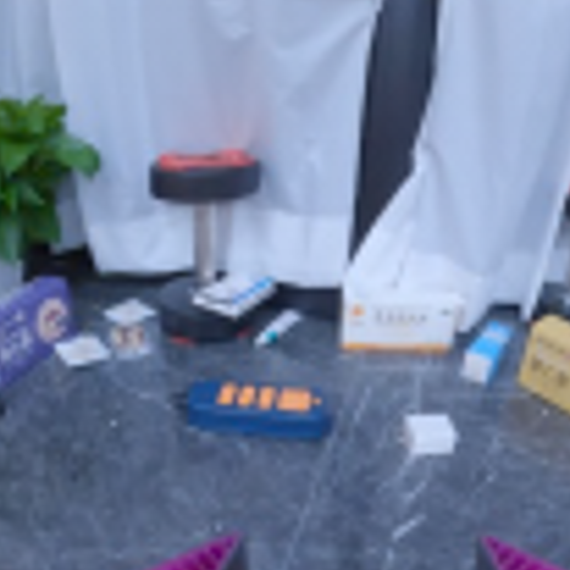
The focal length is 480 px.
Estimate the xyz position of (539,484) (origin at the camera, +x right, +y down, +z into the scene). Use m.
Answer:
(0.282, 0.219, 0.455)

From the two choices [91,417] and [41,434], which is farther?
[91,417]

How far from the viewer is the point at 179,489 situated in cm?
45.9

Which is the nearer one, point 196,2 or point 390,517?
point 390,517

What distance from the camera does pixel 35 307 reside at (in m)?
0.66

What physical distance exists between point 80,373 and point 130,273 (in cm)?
35.1

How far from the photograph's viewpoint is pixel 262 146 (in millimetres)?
698

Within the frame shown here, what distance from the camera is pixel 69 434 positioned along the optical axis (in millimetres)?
527

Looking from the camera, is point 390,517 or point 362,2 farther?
point 362,2

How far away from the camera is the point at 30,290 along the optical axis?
26.34 inches

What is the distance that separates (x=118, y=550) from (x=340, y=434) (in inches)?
11.26

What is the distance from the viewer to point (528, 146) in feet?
2.00

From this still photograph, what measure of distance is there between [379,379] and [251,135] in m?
0.40

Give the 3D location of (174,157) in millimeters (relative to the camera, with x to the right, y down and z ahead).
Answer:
(-167, -191, 690)

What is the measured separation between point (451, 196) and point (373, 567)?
0.51 meters

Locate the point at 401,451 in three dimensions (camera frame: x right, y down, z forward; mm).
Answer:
(130, 188, 517)

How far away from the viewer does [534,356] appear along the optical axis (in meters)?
0.61

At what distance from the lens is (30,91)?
0.73 metres

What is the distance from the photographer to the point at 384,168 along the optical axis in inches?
27.06

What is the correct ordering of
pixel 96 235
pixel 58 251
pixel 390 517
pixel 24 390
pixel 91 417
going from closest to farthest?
pixel 390 517 < pixel 91 417 < pixel 24 390 < pixel 96 235 < pixel 58 251

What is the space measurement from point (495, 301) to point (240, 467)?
0.60 meters

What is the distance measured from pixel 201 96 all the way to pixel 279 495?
0.56 metres

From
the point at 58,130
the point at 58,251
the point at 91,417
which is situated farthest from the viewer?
the point at 58,251
